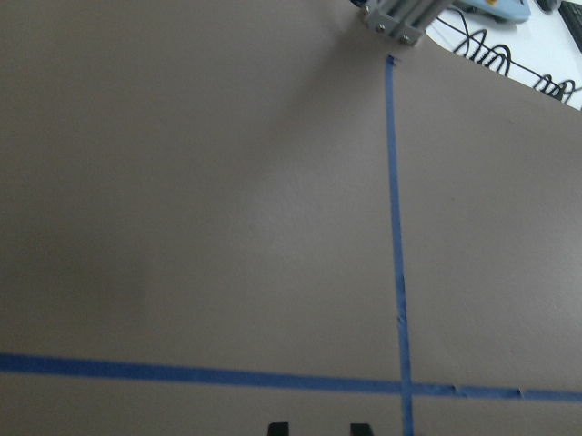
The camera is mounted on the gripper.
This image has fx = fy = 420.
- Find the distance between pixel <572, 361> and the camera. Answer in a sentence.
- It's 0.423 metres away.
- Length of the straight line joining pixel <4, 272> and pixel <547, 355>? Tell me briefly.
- approx 0.459 metres
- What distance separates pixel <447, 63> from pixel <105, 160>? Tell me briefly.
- Best guess: 0.415 metres.
